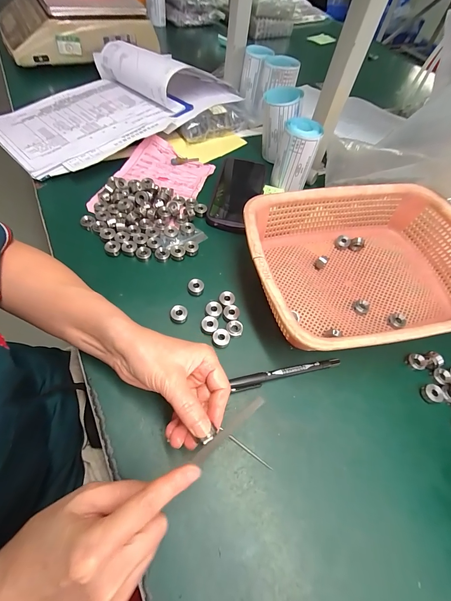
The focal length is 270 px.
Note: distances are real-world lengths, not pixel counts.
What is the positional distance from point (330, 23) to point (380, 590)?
148.9cm

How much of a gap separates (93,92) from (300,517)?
2.467 ft

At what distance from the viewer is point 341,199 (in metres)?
0.378

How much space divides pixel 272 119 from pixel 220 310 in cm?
34.7

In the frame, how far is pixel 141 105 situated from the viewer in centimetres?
51.3

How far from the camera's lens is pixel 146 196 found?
40.2 centimetres

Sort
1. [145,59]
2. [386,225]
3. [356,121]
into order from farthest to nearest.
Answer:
[356,121]
[145,59]
[386,225]

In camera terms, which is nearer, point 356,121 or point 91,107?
point 91,107

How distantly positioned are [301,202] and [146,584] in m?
0.413

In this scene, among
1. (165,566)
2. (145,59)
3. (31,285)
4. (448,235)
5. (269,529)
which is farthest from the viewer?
(145,59)

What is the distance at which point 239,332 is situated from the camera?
31.7 centimetres

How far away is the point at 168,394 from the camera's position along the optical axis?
0.216 m

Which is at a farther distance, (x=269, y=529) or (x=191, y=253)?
(x=191, y=253)

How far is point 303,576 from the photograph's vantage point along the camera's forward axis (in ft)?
0.732

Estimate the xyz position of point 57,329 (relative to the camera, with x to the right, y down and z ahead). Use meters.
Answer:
(-0.167, 0.028, 0.274)

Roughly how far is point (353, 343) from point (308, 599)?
0.205 m

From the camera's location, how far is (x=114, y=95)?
0.536m

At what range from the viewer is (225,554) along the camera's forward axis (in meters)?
0.222

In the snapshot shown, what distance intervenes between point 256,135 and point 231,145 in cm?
7.5

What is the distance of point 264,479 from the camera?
25.4 centimetres

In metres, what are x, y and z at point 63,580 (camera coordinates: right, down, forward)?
(-0.091, 0.156, 0.155)

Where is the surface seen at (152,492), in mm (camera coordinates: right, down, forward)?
(-49, 127, 183)

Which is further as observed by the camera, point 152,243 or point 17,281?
point 152,243
